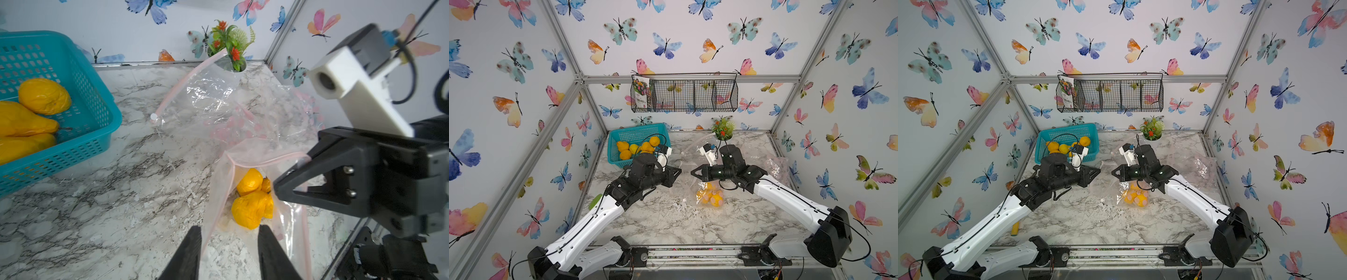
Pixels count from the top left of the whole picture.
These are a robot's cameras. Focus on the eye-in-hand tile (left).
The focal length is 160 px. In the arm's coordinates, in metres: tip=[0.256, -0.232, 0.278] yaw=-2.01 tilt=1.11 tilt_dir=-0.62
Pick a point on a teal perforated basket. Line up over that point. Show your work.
Teal perforated basket: at (97, 96)
Where the gripper would land: (178, 251)
Offset right in the picture: about -0.200 m
Offset up in the picture: about 0.228 m
Picture right, in the arm's axes = (cos(yaw), sin(yaw)) = (cos(-2.01), sin(-2.01)) = (-0.425, -0.905)
Picture up, in the arm's axes = (-sin(yaw), cos(yaw)) = (0.905, -0.425)
Move = offset right * picture right + offset up * picture up = -0.200 * (-0.425, -0.905) + 0.228 * (0.905, -0.425) = (0.291, 0.084) m
Goal = tip + move = (0.256, -0.232) + (0.291, 0.084) = (0.547, -0.148) m
Length of the move = sqrt(0.291^2 + 0.084^2) = 0.303 m
Lined up before the move (within 0.02 m)? 0.303 >= 0.02, so no
